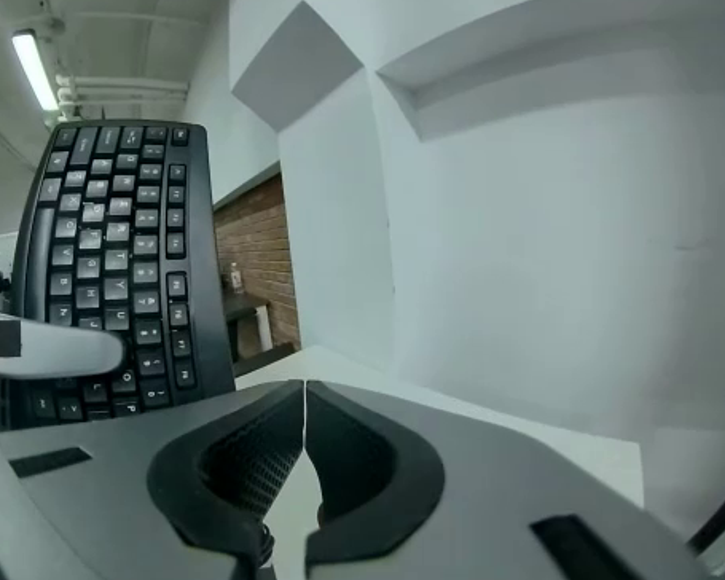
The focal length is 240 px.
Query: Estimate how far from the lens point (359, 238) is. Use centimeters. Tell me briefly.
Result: In this image, the depth of point (359, 238) is roughly 55.5 cm.
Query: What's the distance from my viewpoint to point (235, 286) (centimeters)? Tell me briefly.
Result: Seen from the camera, point (235, 286) lies at a depth of 157.0 cm.
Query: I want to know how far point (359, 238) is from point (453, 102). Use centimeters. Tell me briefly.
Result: Between point (359, 238) and point (453, 102), the distance is 41.5 cm.
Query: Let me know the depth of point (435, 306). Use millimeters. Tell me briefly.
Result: The range from the camera to point (435, 306) is 660 mm.
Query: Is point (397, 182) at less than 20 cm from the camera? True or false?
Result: False
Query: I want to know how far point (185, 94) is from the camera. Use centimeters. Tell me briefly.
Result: In camera coordinates, point (185, 94) has a depth of 152.8 cm.
